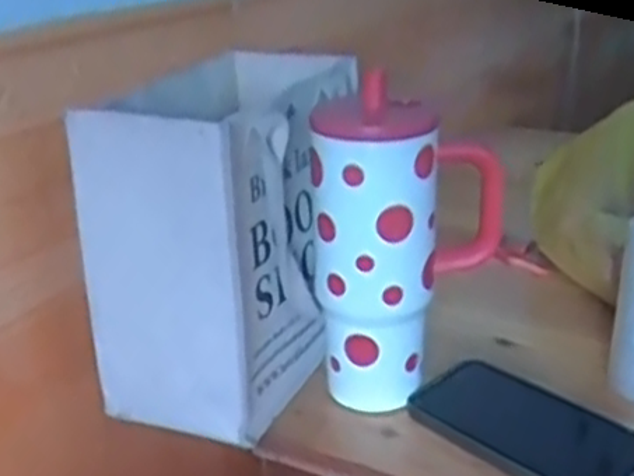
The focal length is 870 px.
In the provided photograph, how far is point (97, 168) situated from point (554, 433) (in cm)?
35.4

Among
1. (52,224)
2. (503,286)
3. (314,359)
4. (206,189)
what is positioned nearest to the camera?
(206,189)

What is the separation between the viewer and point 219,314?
56.2 cm

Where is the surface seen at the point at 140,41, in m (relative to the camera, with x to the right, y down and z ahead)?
(-0.146, -0.163, 0.729)

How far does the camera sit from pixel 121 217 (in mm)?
564

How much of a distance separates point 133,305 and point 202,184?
0.113m

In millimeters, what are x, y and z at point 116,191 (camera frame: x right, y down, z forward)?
(-126, -30, 557)

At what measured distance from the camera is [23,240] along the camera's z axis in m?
0.625

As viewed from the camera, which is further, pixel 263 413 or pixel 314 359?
pixel 314 359

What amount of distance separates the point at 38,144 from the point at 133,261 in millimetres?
107

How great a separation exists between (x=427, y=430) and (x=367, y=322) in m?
0.087

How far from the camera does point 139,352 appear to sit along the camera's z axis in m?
0.598

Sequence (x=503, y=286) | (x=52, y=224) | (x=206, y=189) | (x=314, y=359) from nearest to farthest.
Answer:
(x=206, y=189)
(x=52, y=224)
(x=314, y=359)
(x=503, y=286)

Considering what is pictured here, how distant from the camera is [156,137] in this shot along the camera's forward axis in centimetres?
53.0

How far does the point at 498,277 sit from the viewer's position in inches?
32.21

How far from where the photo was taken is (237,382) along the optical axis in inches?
22.72

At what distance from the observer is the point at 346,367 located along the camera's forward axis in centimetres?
62.5

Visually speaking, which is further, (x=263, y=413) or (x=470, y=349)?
(x=470, y=349)

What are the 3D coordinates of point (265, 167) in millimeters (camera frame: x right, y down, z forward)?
(-34, -46, 571)

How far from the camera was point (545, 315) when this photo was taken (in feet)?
2.492

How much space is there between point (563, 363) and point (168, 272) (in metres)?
0.328

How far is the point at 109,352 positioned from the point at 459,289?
31.0 cm

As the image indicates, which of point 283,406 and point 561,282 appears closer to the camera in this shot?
point 283,406
